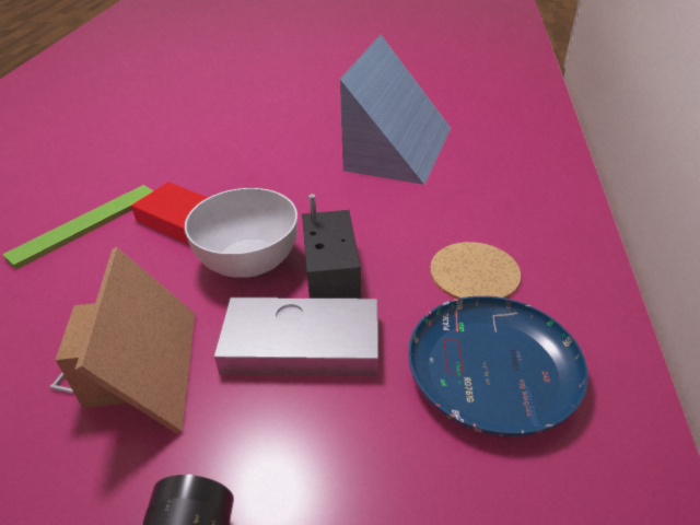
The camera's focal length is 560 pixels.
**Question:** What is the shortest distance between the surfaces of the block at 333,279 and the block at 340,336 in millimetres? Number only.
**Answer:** 11

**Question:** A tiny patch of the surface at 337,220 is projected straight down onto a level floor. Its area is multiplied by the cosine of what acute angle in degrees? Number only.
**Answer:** 0

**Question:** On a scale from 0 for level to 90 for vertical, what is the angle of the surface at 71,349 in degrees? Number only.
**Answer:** 0

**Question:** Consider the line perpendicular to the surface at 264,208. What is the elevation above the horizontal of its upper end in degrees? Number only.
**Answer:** 16

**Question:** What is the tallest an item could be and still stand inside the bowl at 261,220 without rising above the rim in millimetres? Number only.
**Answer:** 48

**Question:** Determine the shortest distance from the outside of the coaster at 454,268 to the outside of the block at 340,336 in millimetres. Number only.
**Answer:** 71

